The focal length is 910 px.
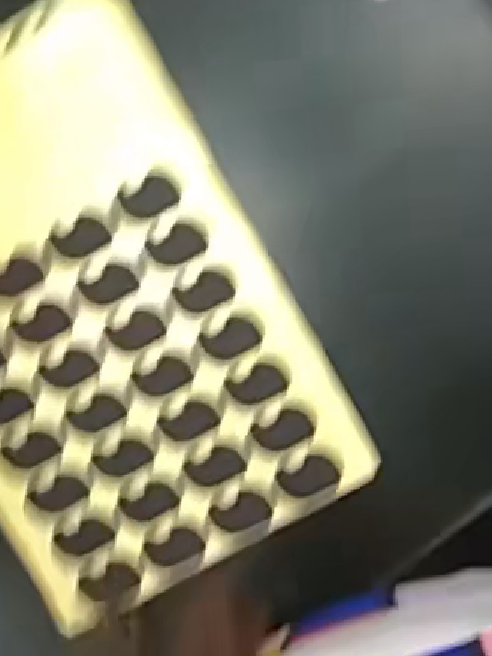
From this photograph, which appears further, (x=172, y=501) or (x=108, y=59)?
(x=172, y=501)

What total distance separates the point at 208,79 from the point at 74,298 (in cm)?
25.5

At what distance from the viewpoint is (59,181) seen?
36.0cm

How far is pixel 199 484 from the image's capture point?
0.38 metres

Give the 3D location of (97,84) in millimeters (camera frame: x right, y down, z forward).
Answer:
(-58, -95, 350)

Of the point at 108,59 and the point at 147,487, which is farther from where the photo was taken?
the point at 147,487

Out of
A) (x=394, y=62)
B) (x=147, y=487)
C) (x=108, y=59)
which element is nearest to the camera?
(x=108, y=59)

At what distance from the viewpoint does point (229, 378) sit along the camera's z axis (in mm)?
375

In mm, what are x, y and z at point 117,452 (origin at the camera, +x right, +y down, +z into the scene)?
(-54, 52, 382)

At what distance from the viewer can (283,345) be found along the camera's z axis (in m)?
0.37

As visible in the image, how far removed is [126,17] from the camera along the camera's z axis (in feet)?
1.13

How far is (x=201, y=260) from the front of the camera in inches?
14.35

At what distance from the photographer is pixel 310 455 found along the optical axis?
378 mm

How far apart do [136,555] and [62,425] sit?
64 mm

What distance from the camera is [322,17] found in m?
0.56

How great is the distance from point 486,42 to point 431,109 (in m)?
0.05

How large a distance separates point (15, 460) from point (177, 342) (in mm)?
87

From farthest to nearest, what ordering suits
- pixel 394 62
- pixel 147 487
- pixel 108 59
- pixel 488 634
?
pixel 394 62 > pixel 147 487 > pixel 108 59 > pixel 488 634

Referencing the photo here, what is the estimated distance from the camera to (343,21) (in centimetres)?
55.5

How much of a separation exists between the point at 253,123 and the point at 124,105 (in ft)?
0.81

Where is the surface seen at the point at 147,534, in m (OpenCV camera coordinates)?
(-0.042, 0.088, 0.387)

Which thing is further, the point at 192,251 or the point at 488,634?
the point at 192,251

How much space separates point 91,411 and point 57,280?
0.188 feet
